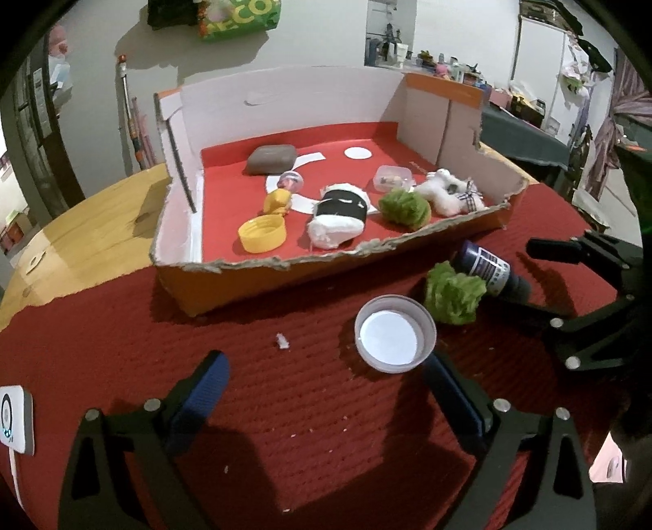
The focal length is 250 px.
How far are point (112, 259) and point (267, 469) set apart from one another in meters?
0.207

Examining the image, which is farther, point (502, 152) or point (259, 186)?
point (502, 152)

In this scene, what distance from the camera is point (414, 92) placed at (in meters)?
0.226

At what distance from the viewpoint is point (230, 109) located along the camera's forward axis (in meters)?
0.199

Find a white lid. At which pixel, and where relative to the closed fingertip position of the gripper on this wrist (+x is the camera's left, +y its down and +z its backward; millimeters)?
(393, 334), offset (-33, -9, 12)

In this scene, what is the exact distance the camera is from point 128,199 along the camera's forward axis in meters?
0.225

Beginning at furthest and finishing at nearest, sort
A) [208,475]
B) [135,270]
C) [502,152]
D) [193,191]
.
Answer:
[502,152]
[193,191]
[135,270]
[208,475]

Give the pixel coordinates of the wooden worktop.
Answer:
(94,228)

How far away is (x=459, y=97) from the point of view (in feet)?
0.563

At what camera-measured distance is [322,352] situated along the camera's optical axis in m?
0.117

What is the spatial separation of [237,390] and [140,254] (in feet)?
0.479

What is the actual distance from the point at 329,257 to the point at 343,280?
46 millimetres

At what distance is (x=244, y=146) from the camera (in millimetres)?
232

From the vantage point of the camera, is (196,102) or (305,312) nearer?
(305,312)

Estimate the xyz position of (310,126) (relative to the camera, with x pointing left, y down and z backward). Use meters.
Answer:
(0.018, -0.178, -0.245)

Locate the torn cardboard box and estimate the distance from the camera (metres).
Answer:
(228, 281), 0.102 metres

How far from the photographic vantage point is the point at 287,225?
0.168 m

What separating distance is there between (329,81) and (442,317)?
26.4 cm

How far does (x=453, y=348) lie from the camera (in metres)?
0.117

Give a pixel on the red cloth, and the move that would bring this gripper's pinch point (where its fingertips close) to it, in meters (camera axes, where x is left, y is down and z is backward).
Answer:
(122,347), offset (0.124, 0.005, 0.020)

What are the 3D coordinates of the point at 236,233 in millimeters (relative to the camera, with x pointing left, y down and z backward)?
(62, -34, -163)
